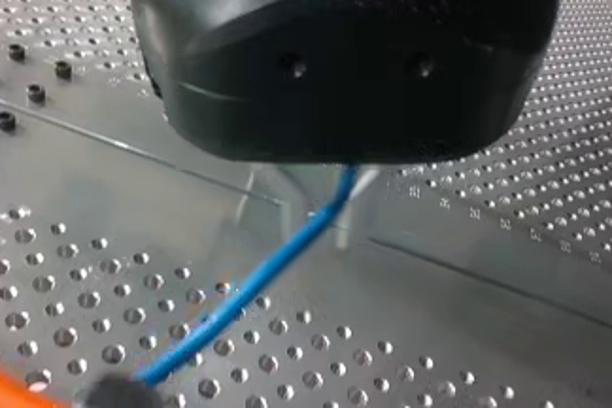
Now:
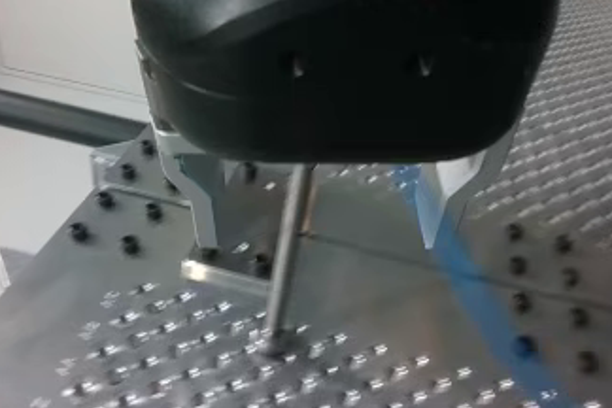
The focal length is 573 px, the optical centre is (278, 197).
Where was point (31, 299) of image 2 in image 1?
out of view
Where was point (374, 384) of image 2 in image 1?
out of view
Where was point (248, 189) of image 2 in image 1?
out of view
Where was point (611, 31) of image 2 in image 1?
out of view
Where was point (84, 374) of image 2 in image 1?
out of view
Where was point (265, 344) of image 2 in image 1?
out of view
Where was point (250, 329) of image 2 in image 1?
out of view
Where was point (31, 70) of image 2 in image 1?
out of view
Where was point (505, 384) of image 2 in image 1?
out of view
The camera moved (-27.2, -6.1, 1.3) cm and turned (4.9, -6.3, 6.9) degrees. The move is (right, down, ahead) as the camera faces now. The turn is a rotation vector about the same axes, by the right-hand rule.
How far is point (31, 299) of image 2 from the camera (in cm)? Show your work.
Same point in image 1: out of view, so can't triangulate
Estimated depth ≈ 27.9 cm
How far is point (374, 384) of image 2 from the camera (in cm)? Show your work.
Same point in image 1: out of view, so can't triangulate
Estimated depth ≈ 26.3 cm
